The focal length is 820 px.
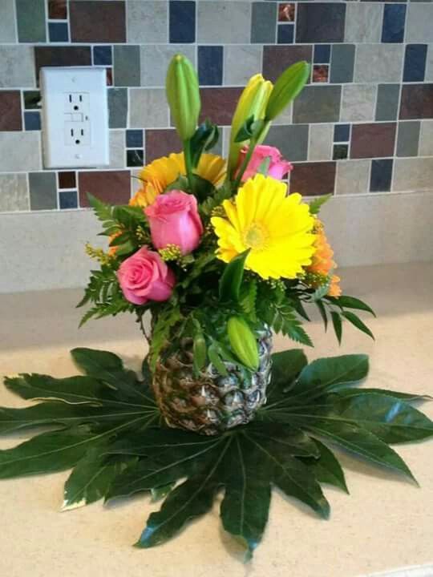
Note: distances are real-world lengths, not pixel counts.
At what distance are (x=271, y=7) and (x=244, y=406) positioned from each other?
613mm

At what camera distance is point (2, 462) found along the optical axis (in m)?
0.73

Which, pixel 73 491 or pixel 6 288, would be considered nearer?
pixel 73 491

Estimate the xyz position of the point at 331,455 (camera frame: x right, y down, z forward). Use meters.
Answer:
(0.10, 0.15, 0.73)

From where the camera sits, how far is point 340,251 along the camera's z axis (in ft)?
4.20

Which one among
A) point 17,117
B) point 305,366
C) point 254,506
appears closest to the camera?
point 254,506

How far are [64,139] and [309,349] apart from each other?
43cm

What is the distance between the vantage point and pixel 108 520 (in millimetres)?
666

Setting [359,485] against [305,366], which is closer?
[359,485]

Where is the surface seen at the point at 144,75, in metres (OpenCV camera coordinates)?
(-0.10, -0.29, 1.11)

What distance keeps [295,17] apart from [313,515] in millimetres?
730

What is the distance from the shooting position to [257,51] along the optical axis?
1.14m

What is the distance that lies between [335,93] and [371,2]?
0.13 meters

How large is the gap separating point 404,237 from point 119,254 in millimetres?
698

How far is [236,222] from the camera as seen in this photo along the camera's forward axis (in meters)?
0.67

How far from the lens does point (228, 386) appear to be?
2.46ft

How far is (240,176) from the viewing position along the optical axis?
0.72m

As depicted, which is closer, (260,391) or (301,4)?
(260,391)

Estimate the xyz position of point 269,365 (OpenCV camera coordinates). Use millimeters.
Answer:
(51, 74, 785)

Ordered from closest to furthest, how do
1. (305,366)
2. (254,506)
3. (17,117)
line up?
(254,506)
(305,366)
(17,117)

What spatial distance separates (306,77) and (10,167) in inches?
21.2

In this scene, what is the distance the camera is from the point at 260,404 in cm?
79

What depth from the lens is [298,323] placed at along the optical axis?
0.71 m
